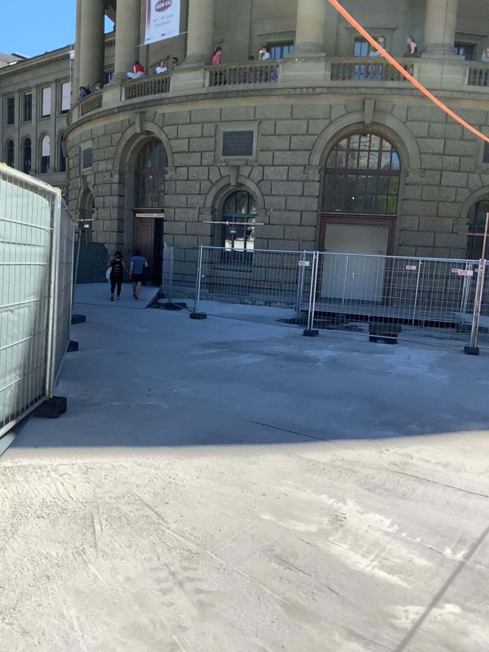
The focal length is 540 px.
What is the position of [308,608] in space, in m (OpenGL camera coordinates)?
(0.27, -1.24, -2.37)

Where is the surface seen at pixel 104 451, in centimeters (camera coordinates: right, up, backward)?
(-106, -95, -405)

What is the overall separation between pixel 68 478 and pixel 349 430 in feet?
8.31

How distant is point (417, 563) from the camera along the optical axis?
2803mm

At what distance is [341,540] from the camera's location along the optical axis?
2.97 metres

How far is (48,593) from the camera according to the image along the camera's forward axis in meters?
2.30

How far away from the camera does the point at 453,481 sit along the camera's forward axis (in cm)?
393

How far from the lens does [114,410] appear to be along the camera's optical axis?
15.8ft

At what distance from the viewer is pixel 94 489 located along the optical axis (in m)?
3.36

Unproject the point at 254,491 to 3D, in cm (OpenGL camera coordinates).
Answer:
(6, -109, -352)

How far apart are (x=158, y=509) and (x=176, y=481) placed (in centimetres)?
43

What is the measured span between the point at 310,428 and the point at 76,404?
6.93 feet

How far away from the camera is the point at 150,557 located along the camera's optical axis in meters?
2.64

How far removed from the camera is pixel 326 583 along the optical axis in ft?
8.40

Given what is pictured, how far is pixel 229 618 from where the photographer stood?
7.40ft

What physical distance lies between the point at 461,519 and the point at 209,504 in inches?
61.4
